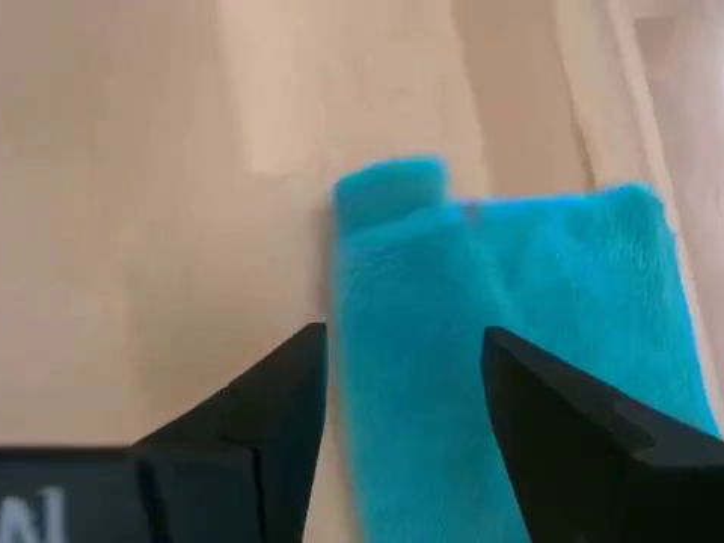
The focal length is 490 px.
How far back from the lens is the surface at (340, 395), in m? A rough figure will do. 0.17 m
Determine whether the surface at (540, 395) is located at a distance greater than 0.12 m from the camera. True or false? False
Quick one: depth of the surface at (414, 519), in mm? 172 mm
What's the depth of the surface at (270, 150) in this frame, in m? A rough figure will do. 0.18 m
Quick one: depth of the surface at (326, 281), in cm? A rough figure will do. 18 cm
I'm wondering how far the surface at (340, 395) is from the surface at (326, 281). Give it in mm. 41 mm
